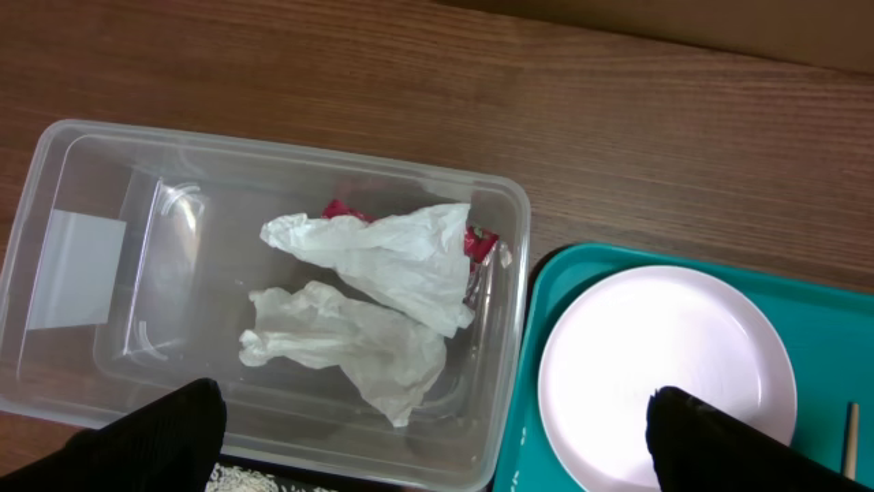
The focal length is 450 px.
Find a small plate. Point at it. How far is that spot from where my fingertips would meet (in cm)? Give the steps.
Where the fingertips would meet: at (434, 404), depth: about 9.5 cm
Small plate: at (663, 327), depth: about 34.4 cm
Ahead = object depth - fingertip depth = 34.4 - 9.5 = 24.9 cm
Right of the fingertips: about 17.6 cm
Down from the fingertips: about 2.8 cm
Total distance = sqrt(ahead^2 + right^2 + down^2) = sqrt(24.9^2 + 17.6^2 + 2.8^2) = 30.6 cm
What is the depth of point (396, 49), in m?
0.384
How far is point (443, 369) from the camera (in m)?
0.360
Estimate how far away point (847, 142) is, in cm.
35.7
